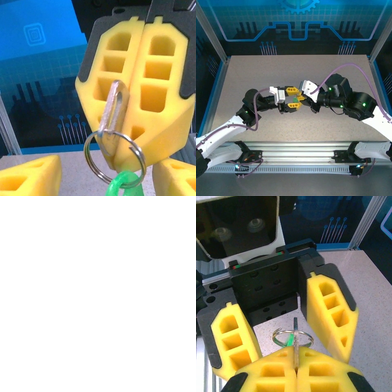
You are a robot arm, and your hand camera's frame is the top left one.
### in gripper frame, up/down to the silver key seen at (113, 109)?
Up 4.1cm.

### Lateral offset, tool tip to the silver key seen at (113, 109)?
Right 0.2cm.

